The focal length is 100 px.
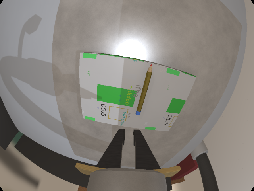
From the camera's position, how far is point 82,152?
0.328 m

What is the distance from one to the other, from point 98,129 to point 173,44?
0.256 m

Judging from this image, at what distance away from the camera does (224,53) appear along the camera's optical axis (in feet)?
0.409

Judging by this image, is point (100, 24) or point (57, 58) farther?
point (57, 58)

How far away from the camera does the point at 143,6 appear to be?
10.8 centimetres

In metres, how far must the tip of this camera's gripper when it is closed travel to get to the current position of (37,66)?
0.256

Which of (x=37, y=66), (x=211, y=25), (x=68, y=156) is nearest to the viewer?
(x=211, y=25)

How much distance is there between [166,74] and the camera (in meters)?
0.151

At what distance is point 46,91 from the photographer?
0.624 ft

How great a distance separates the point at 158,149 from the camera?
11.13 inches

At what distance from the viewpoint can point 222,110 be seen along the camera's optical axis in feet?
0.659

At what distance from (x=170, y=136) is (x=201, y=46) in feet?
0.805

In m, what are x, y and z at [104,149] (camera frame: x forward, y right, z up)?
(0.295, -0.079, -0.188)

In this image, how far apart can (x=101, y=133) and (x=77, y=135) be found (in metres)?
0.096

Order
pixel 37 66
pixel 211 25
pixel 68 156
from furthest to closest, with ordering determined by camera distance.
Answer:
1. pixel 68 156
2. pixel 37 66
3. pixel 211 25

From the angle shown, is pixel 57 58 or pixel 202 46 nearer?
pixel 202 46

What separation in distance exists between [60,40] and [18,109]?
1.467ft

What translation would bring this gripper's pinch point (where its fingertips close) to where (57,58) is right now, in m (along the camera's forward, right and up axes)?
(0.015, -0.145, 0.126)

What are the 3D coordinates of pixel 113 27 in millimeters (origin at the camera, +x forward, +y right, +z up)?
(128, -21, 108)

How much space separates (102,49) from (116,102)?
0.324ft

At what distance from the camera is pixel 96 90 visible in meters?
0.170

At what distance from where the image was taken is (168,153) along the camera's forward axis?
0.305m

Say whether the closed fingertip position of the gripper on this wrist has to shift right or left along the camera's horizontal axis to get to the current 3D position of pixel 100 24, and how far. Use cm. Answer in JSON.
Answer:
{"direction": "left", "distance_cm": 4.6}

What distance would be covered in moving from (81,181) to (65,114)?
0.442 m

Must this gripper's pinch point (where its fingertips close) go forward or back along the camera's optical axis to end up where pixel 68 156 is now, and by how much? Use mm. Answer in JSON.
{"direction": "forward", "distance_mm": 248}

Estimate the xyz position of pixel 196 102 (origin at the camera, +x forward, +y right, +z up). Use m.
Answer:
(0.189, 0.165, -0.016)
